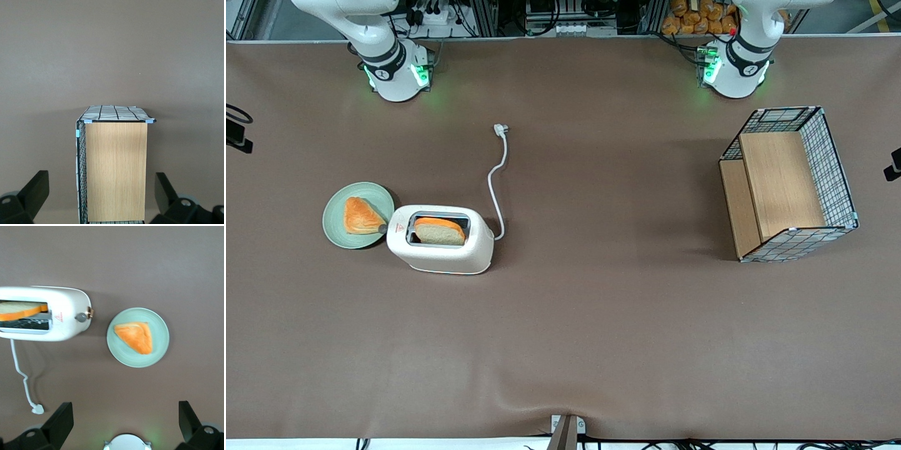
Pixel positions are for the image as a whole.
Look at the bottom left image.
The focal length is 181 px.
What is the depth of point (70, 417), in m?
0.14
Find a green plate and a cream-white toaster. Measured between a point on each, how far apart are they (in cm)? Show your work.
Green plate: pixel (122, 354), depth ≈ 60.8 cm
Cream-white toaster: pixel (39, 315), depth ≈ 43.2 cm
Difference in the image plane ≈ 21.5 cm
Depth difference = 60.8 − 43.2 = 17.6 cm
Straight-line distance = √(difference in the image plane² + depth difference²) = √(21.5² + 17.6²) = 27.8 cm
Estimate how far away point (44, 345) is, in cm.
61.7
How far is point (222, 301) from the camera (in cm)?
57.1
